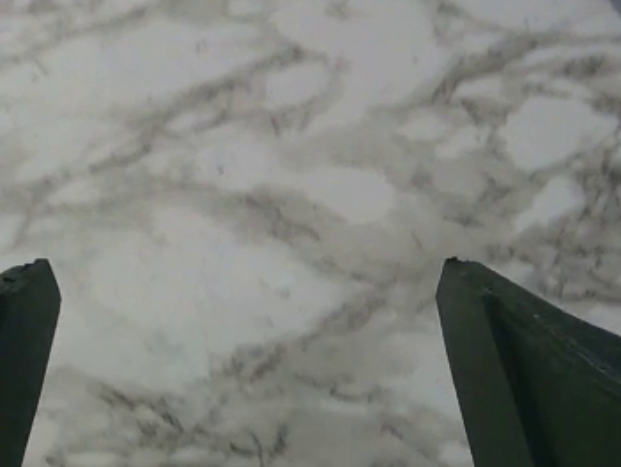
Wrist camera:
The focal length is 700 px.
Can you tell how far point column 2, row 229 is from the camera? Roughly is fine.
12 inches
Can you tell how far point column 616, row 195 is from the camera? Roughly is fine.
12 inches
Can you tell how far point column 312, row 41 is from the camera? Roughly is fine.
14 inches
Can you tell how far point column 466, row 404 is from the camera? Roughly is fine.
5 inches
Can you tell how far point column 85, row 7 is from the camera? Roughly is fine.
15 inches
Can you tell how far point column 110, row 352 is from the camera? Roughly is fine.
11 inches
